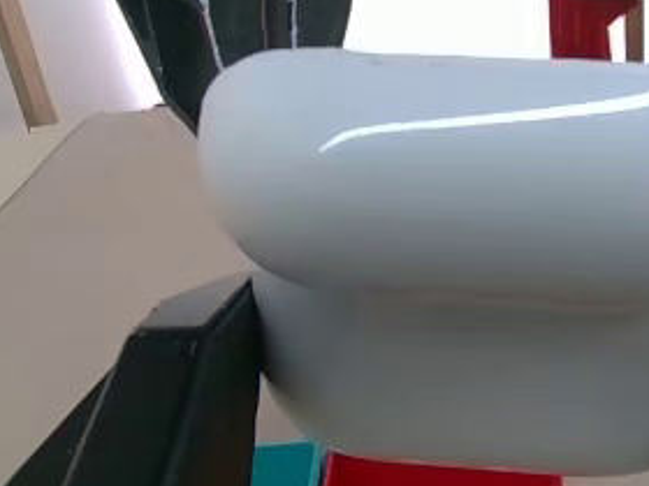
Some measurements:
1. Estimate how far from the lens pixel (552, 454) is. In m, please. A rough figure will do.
It's roughly 0.09 metres from the lens.
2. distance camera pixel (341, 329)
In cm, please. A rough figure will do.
I'd say 9 centimetres.
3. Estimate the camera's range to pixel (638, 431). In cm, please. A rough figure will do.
Somewhere near 9 centimetres.
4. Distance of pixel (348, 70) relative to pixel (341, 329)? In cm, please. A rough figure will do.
Around 3 centimetres, point to point.
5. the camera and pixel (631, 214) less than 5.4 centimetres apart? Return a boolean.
False
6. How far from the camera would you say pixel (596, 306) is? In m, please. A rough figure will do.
It's about 0.08 metres away.
